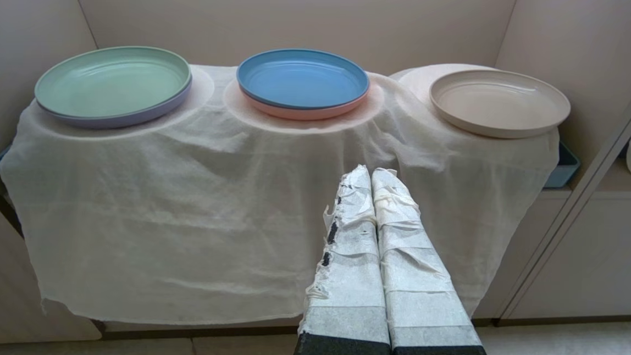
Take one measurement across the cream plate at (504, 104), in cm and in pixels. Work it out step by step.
True span ≈ 19.6 cm
Edge pixels: (428, 95), (569, 113)
Apparent span = √((569 - 428)² + (113 - 95)²) = 142 px
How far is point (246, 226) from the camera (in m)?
0.472
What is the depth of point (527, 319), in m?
0.785
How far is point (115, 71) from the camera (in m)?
0.543
